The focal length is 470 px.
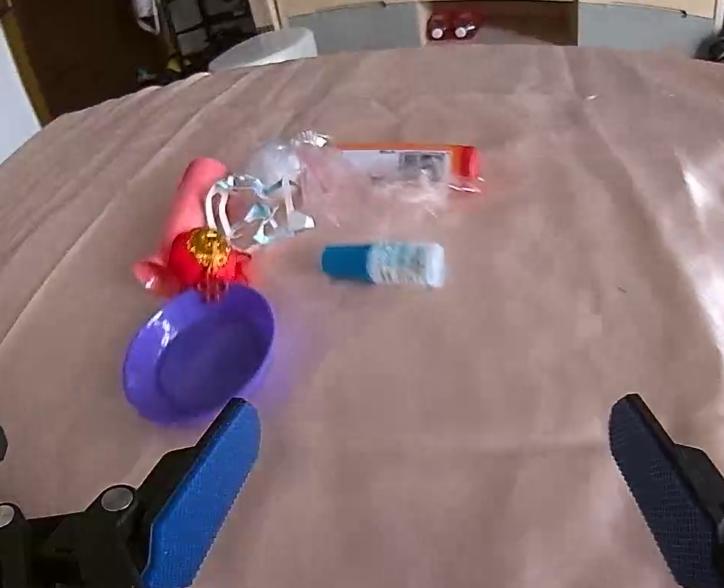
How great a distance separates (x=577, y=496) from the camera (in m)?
0.13

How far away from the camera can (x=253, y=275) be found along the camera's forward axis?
237 mm

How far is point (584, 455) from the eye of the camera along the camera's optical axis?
0.14 m

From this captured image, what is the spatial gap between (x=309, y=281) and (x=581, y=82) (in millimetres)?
292

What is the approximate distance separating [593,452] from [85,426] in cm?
21.6

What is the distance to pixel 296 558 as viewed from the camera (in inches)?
5.29

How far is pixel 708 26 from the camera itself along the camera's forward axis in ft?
3.09

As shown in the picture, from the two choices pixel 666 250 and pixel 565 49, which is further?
pixel 565 49

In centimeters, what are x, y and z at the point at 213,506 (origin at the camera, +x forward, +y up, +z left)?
(8.7, -4.4, 3.2)

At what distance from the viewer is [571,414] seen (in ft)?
0.48

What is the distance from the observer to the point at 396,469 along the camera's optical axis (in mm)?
150

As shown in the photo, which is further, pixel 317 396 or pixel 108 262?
pixel 108 262

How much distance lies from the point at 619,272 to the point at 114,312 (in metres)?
0.26

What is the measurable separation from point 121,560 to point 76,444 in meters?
0.16

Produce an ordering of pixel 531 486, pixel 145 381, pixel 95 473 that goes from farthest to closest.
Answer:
pixel 145 381 > pixel 95 473 > pixel 531 486

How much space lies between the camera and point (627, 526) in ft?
0.38

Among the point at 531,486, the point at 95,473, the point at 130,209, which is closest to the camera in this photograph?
the point at 531,486

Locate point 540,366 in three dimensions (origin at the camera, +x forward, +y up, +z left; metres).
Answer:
(0.165, -0.028, -0.066)

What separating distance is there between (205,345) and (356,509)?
0.353 ft

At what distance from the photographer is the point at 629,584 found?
4.01 inches

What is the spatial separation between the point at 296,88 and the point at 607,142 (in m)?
0.30

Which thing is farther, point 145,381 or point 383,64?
point 383,64

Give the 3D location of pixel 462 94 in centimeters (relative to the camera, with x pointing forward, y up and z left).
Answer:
(34.7, 16.2, -7.7)
